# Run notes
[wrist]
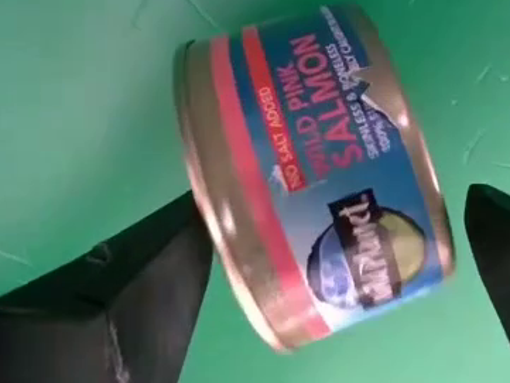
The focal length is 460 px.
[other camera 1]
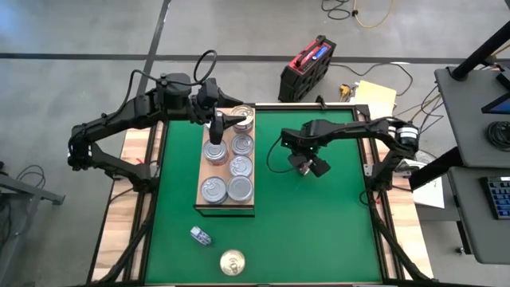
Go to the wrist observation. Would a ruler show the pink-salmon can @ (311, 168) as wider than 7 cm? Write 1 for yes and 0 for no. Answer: 0
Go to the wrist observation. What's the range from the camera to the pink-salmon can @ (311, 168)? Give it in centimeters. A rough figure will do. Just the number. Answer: 9
